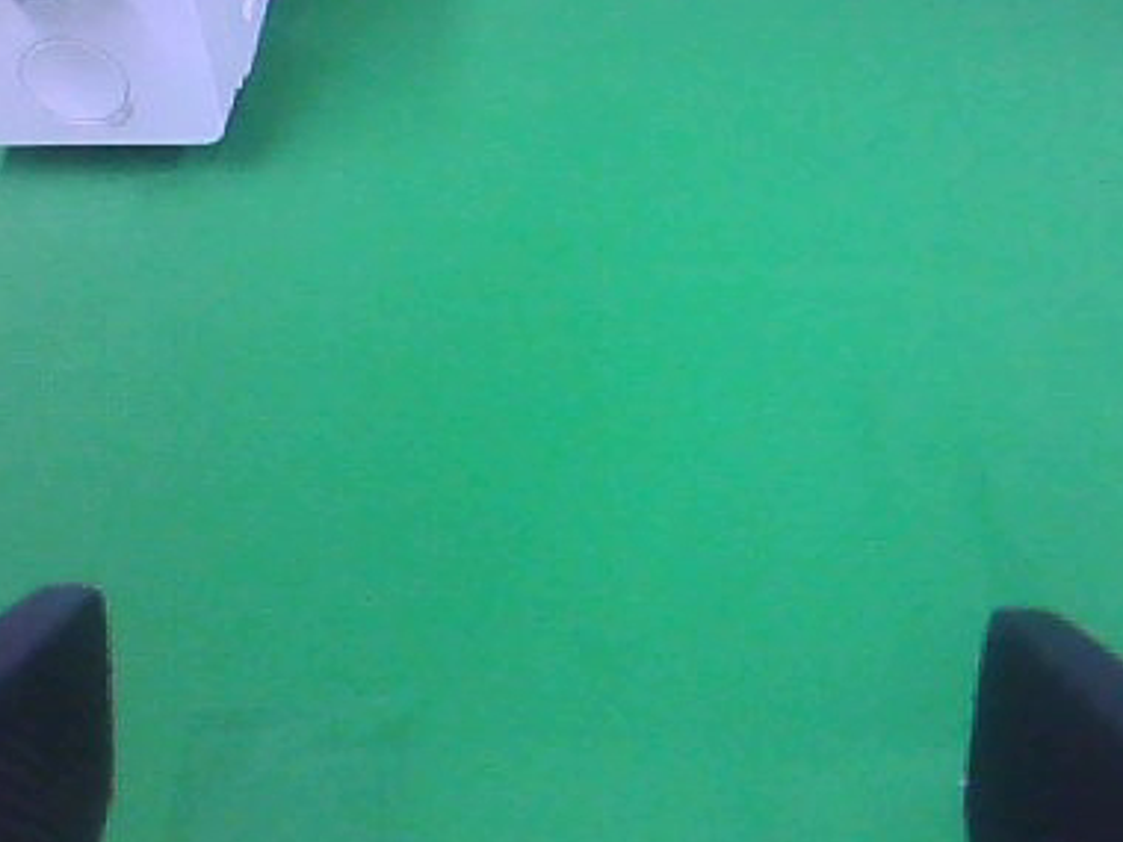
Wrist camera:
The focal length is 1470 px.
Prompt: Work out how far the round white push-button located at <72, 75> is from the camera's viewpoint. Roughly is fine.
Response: Looks like 0.50 m.

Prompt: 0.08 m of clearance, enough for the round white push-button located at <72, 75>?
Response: Yes

